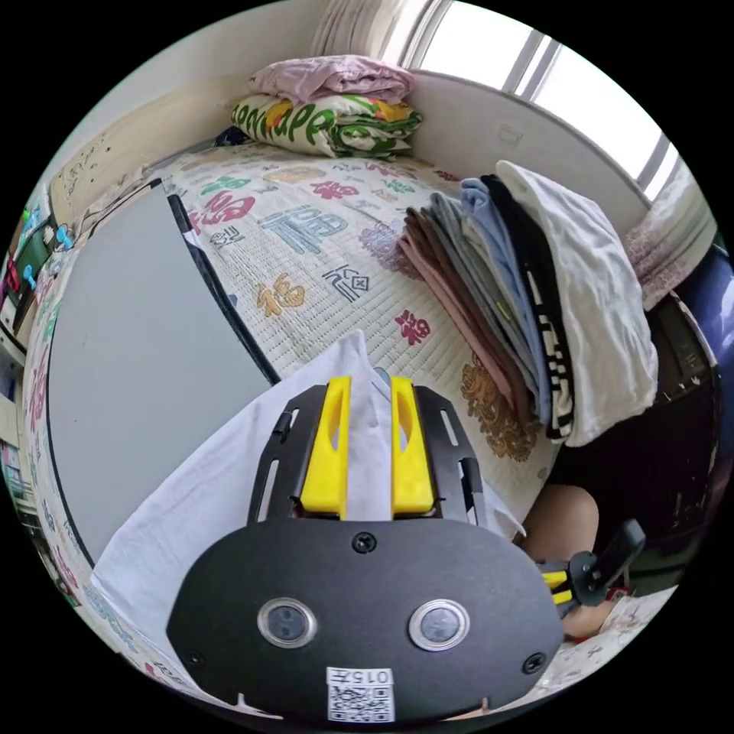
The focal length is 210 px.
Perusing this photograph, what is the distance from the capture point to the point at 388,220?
1.890 ft

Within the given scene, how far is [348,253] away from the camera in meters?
0.475

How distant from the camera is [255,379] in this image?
0.988 feet

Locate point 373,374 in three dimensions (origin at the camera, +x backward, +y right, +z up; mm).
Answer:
(-367, 8, 2)

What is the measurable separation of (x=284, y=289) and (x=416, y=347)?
0.944ft

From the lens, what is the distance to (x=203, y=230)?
422 millimetres

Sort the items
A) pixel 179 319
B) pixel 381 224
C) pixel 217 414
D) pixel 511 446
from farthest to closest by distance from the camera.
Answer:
1. pixel 381 224
2. pixel 511 446
3. pixel 179 319
4. pixel 217 414

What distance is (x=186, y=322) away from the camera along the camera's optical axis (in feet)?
1.012

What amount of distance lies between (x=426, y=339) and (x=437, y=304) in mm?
108

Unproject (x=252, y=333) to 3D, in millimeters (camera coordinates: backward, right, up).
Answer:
(-346, -207, 74)

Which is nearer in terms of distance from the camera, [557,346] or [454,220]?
[557,346]

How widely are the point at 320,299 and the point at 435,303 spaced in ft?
0.839

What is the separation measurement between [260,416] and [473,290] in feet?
1.528

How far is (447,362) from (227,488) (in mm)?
430

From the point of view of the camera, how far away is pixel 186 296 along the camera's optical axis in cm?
32.5

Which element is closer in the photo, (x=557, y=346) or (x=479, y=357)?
(x=557, y=346)

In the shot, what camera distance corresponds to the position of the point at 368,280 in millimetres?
449

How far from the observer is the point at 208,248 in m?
0.398

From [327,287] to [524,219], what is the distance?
41.2cm

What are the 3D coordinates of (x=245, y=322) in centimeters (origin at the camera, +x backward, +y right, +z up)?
(-35.3, -22.9, 9.8)

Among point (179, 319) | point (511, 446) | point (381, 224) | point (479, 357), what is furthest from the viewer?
point (381, 224)

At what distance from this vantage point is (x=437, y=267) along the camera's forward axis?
461mm
